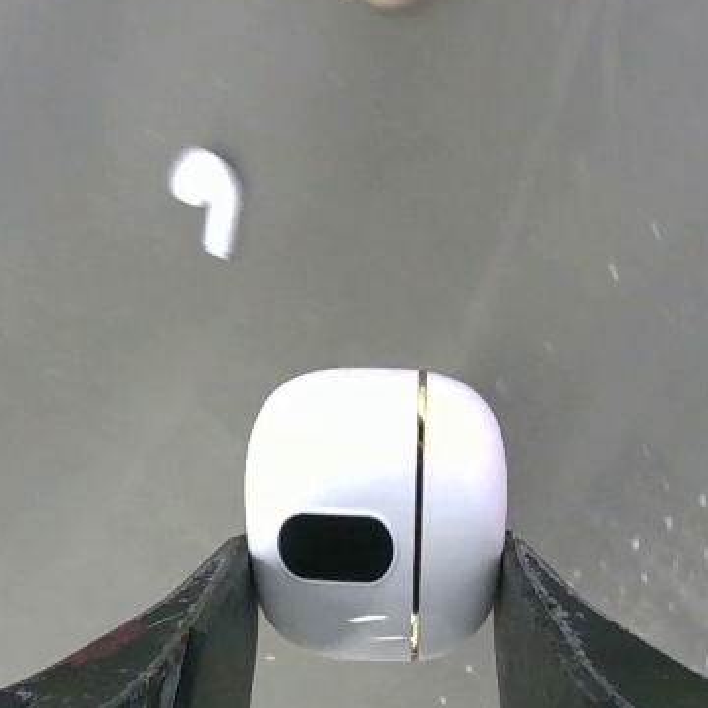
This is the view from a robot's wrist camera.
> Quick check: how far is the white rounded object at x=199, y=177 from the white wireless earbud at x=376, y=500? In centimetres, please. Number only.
16.8
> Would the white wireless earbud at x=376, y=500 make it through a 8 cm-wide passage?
Yes.
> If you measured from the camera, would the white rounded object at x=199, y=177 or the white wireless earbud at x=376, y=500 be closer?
white wireless earbud
